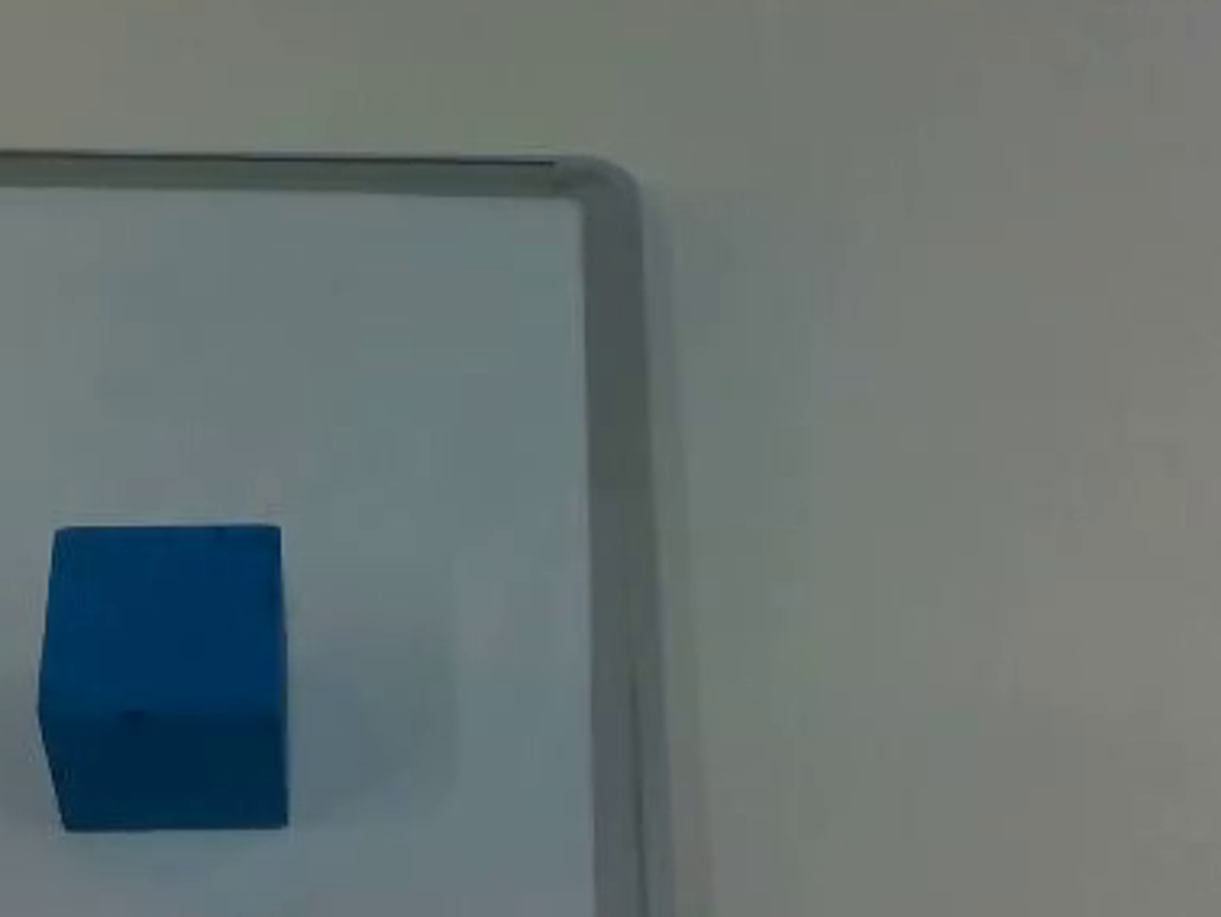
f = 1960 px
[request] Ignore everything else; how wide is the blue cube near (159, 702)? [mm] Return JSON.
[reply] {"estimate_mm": 49}
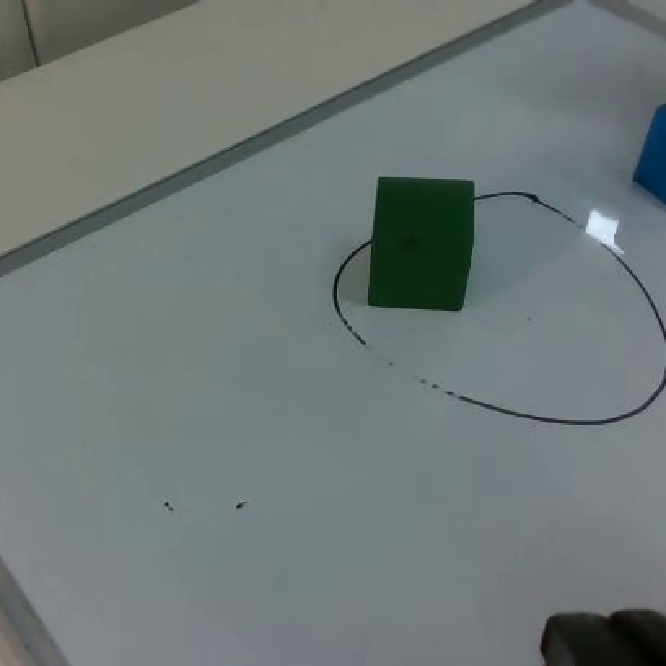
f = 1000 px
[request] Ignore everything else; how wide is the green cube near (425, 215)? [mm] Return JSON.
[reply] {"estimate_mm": 49}
